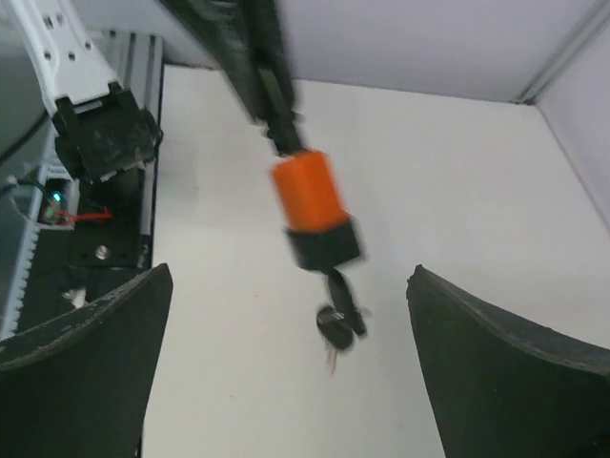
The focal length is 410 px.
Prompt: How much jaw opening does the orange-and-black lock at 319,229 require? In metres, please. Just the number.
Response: 0.020

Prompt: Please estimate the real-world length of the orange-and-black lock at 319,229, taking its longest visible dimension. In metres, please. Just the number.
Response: 0.042

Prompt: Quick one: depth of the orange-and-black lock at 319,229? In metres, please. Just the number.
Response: 0.141

